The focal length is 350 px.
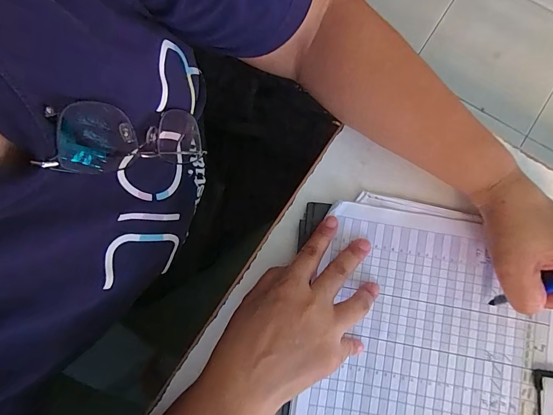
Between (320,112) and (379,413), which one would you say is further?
(320,112)

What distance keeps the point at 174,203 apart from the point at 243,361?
0.151m

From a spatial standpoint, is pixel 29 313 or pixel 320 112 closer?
pixel 29 313

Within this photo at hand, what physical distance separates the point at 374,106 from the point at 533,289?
180 mm

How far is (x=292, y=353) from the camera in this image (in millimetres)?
250

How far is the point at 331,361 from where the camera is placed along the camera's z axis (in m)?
0.252

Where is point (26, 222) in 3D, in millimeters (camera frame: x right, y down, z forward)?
(-147, 9, 206)

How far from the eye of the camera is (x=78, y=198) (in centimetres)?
23.2

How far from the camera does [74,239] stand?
0.240 metres

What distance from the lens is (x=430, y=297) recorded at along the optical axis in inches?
12.53

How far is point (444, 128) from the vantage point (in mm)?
278

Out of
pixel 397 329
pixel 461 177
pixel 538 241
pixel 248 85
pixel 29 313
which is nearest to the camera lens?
pixel 29 313

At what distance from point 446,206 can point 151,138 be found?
267 millimetres

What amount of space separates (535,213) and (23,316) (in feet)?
1.181

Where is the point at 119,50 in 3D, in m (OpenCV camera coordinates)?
(-0.094, -0.094, 0.210)

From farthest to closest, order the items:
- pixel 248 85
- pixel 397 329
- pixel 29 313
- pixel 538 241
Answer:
pixel 248 85, pixel 397 329, pixel 538 241, pixel 29 313

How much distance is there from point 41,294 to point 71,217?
5.4cm

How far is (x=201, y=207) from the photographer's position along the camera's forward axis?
0.449m

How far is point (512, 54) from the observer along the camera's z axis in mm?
1054

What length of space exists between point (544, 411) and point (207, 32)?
0.411 metres

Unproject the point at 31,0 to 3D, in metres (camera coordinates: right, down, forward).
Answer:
(-0.116, -0.098, 0.166)

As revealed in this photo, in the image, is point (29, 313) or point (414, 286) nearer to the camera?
point (29, 313)

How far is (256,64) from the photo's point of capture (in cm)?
34.1
